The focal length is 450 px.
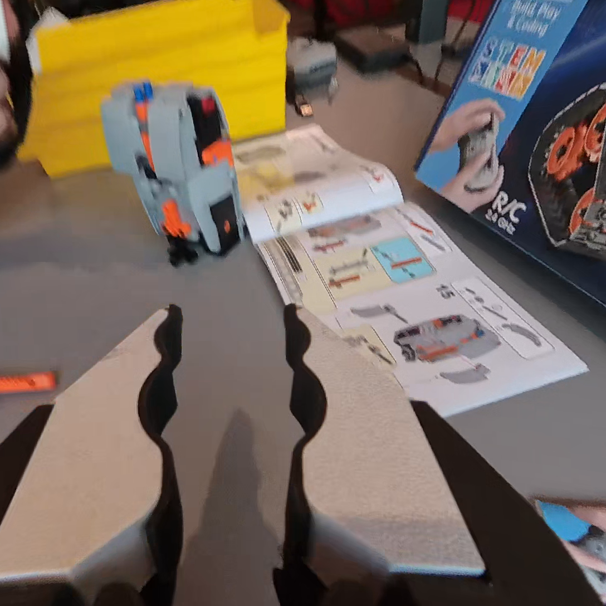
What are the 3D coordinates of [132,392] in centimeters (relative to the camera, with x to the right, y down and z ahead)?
(-3.7, 1.9, 9.1)

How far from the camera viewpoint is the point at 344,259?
316 mm

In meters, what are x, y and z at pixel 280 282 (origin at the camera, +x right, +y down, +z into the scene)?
(-0.018, -0.011, 0.300)

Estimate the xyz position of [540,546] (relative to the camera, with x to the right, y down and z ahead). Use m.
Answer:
(0.034, 0.036, 0.069)

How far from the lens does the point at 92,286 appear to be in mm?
322

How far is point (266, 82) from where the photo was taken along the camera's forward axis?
1.552 ft

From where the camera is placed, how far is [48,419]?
0.081 meters

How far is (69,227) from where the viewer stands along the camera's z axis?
0.391 m

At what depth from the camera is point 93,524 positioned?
62 mm

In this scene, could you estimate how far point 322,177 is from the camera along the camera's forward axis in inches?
15.34

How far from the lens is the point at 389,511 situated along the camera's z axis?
0.232 feet

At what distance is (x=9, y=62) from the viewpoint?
0.254 meters

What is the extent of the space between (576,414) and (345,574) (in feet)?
0.657
